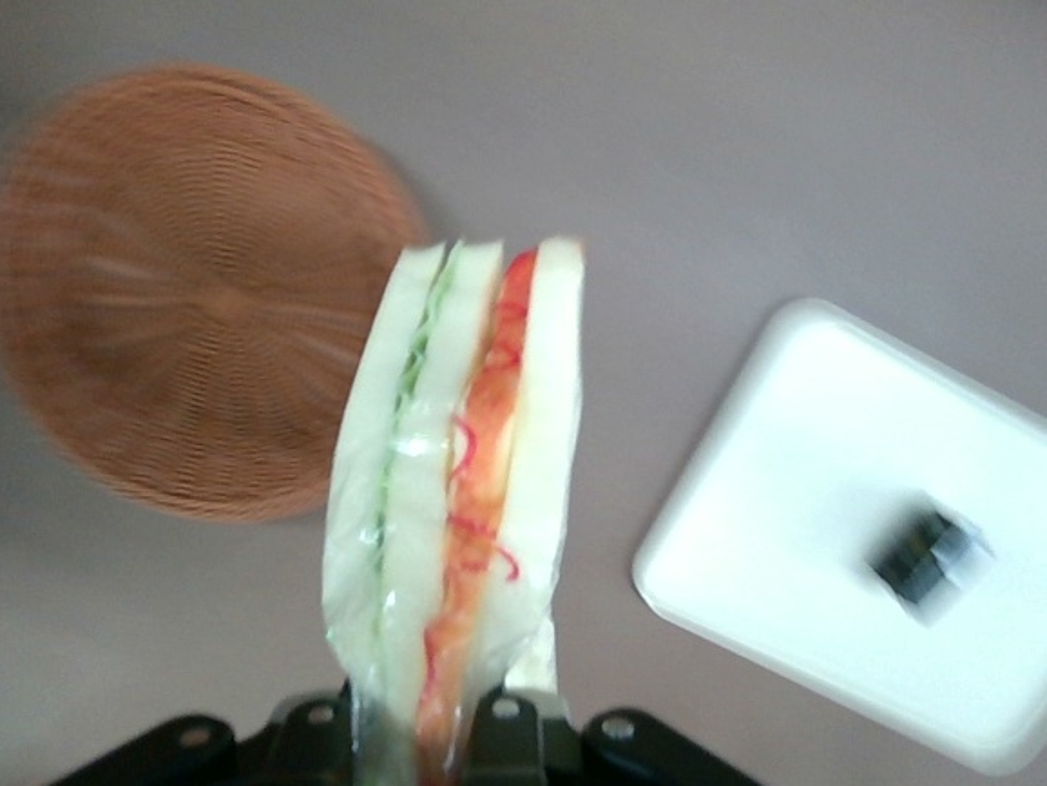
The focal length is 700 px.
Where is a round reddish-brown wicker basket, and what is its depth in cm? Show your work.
Position in the image: (189, 241)
Opposite edges: (104, 480), (258, 78)
Span in pixels = √((258 − 104)² + (480 − 78)²) = 430 px
Actual span ≈ 28.6 cm
Depth = focal length × actual span ÷ span in pixels = 700 × 28.6 ÷ 430 = 46.6 cm
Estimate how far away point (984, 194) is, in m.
0.50
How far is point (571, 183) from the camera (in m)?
0.49
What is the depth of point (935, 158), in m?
0.49
